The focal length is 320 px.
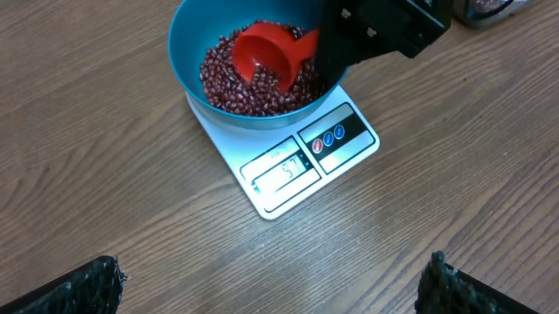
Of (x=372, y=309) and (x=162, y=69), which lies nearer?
(x=372, y=309)

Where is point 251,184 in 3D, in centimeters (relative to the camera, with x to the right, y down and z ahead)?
(-2.8, 2.8, 32.5)

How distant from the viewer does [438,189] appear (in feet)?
1.119

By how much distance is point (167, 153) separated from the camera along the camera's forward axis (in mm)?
356

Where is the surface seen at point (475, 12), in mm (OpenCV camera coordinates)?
(236, -174, 383)

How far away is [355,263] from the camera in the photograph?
31.6cm

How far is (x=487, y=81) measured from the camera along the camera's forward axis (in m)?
0.385

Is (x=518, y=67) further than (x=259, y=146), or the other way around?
(x=518, y=67)

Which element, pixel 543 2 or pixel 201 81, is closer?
pixel 201 81

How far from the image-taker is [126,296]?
30.6 cm

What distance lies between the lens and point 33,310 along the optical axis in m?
0.061

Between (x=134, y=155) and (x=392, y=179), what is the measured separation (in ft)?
0.946

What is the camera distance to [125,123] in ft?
1.208

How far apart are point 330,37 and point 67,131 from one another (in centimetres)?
32.0

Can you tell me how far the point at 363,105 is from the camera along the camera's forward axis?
14.76 inches

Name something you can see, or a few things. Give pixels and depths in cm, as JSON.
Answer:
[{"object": "white scale", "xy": [297, 167], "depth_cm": 33.1}]

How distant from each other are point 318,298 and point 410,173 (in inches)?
6.49

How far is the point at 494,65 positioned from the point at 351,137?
215 mm
